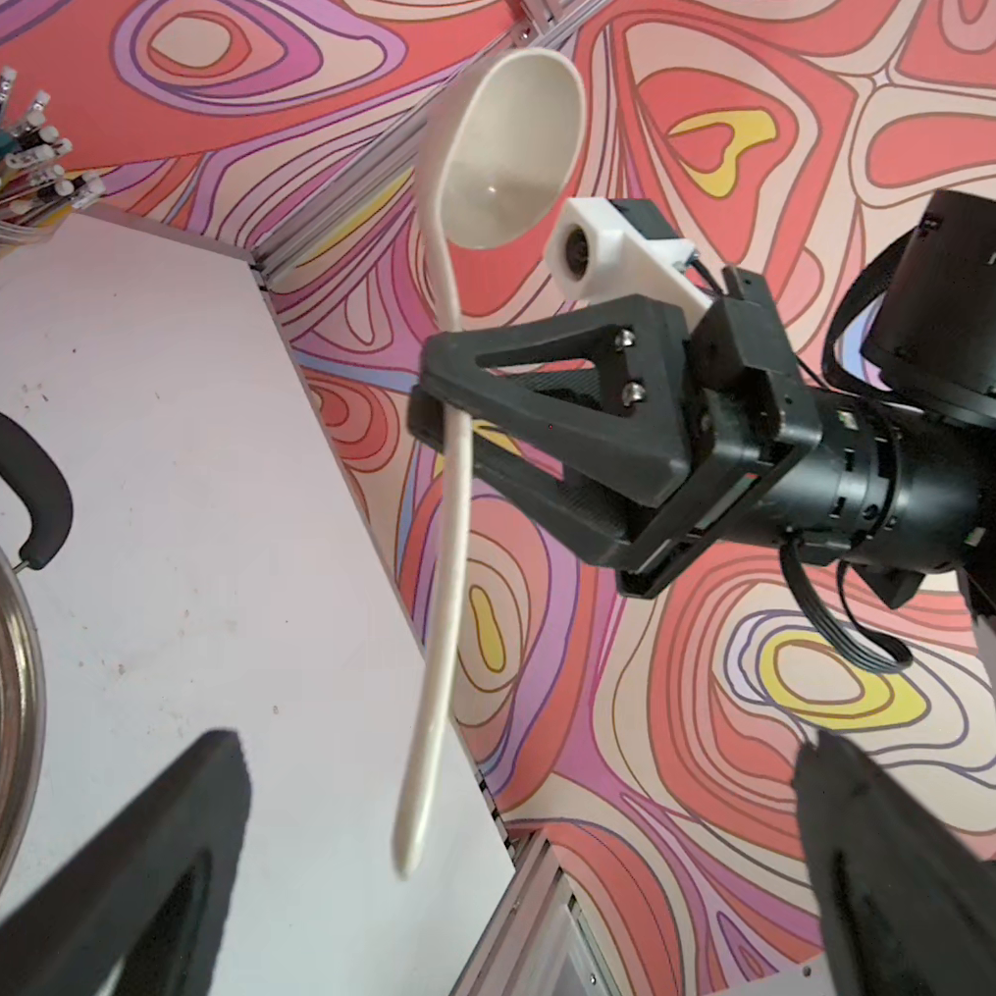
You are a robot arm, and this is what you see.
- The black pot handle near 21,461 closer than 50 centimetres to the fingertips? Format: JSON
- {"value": true}
